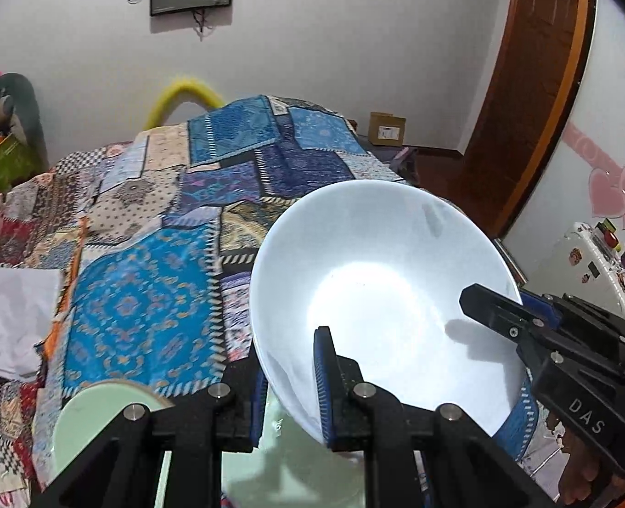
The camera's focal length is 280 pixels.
As seen in the photo, which lies farther from the camera: the point at column 197, row 222 or the point at column 292, row 88? Reply in plain English.
Comparing the point at column 197, row 222 with the point at column 292, row 88, the object at greater depth is the point at column 292, row 88.
Depth comparison between the point at column 328, row 64 and the pale green plate near column 303, row 488: which is farther? Reply in plain English.
Looking at the point at column 328, row 64 and the pale green plate near column 303, row 488, the one further back is the point at column 328, row 64.
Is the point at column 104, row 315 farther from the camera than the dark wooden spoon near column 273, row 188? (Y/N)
I don't see any dark wooden spoon in this image.
In this image, is the large white bowl near column 385, row 290 over 4 inches away from the camera? (Y/N)
Y
